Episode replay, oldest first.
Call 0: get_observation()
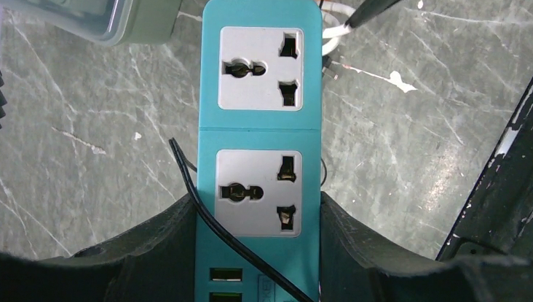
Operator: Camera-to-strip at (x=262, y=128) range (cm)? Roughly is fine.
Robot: 12
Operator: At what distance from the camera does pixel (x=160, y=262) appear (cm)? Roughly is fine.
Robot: 9
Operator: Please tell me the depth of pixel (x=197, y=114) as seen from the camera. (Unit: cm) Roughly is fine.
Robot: 43
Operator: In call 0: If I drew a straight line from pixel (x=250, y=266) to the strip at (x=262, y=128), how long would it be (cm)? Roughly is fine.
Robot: 5
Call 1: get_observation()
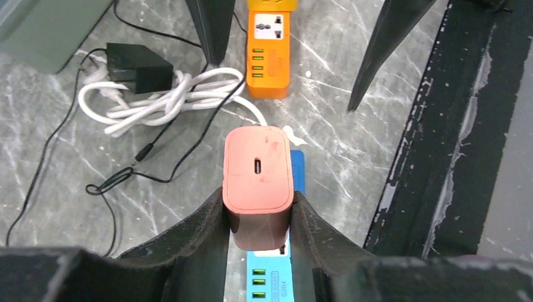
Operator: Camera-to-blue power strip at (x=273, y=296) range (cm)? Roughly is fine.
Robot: 31
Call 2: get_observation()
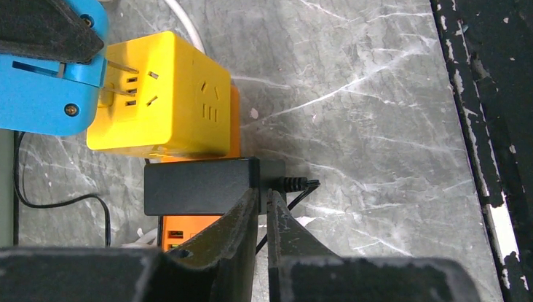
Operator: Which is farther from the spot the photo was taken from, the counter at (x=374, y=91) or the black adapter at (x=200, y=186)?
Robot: counter
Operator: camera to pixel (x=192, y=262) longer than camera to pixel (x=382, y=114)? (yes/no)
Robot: No
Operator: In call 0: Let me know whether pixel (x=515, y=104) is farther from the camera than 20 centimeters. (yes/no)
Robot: Yes
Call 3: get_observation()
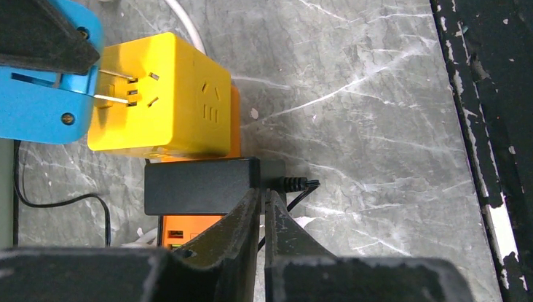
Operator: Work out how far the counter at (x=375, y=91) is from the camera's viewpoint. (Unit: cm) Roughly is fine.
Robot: 21
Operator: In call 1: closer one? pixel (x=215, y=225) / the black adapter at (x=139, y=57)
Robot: pixel (x=215, y=225)
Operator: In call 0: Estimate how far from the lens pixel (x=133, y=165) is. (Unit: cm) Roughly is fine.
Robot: 47
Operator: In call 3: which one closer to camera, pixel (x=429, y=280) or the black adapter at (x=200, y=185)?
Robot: pixel (x=429, y=280)
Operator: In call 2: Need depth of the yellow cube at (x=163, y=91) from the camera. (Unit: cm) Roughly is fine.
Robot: 16
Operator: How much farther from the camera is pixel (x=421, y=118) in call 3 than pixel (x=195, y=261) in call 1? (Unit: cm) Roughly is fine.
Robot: 12
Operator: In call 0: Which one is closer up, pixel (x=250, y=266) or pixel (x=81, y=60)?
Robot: pixel (x=250, y=266)
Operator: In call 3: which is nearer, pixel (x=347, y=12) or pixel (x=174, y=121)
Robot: pixel (x=174, y=121)
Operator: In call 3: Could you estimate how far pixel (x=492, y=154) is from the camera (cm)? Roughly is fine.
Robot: 18
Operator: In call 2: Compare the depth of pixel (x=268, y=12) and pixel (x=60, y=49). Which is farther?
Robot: pixel (x=268, y=12)
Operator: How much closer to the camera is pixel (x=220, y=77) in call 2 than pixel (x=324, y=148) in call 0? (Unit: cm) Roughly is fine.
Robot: 19
